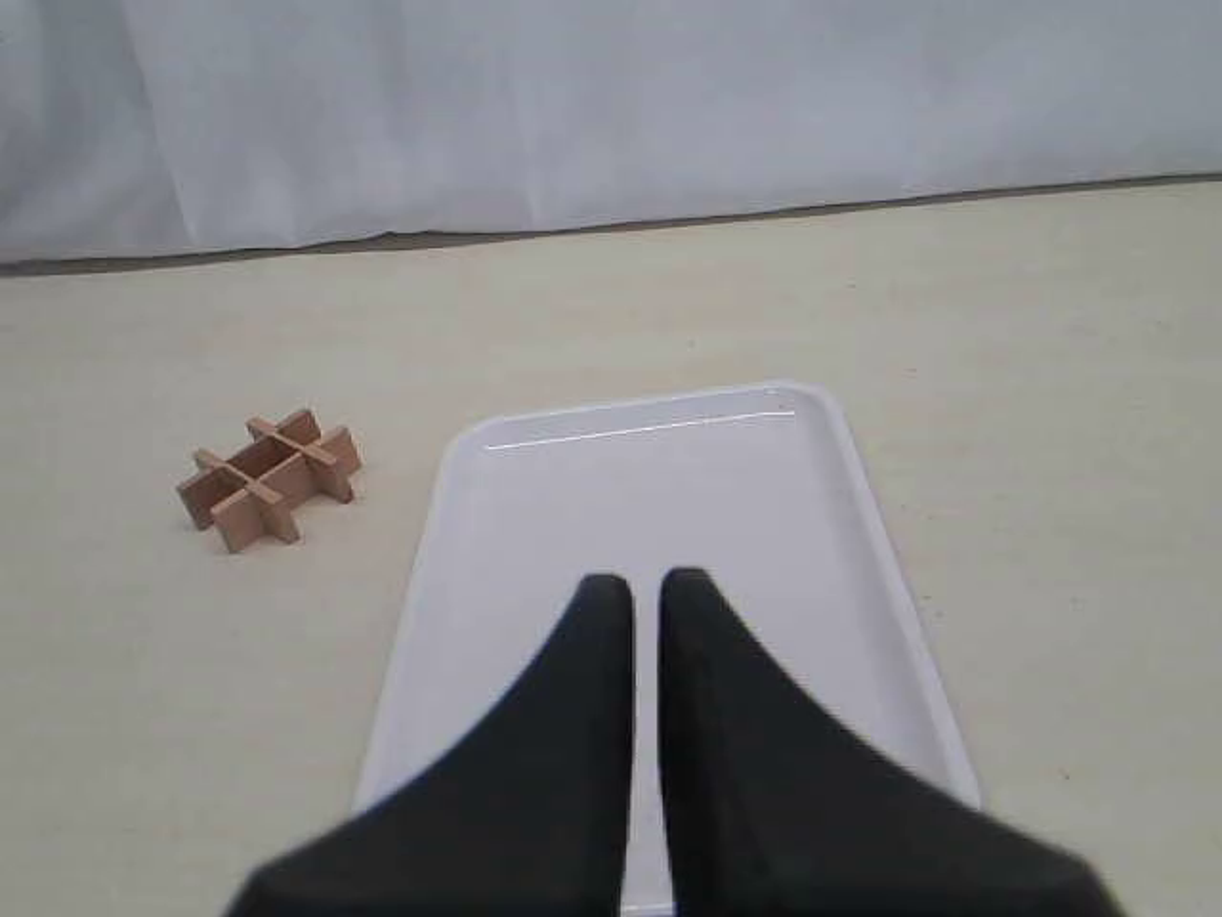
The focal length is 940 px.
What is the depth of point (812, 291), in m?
0.573
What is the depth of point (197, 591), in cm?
42.4
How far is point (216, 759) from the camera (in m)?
0.343
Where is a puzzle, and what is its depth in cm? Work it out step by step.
Position in the image: (249, 495)
Edge pixels: (197, 524), (349, 435)
Size in pixels = √((349 − 197)² + (524 − 435)²) = 176 px
Actual size ≈ 8.2 cm
Depth = focal length × actual size ÷ size in pixels = 940 × 8.2 ÷ 176 = 43.8 cm
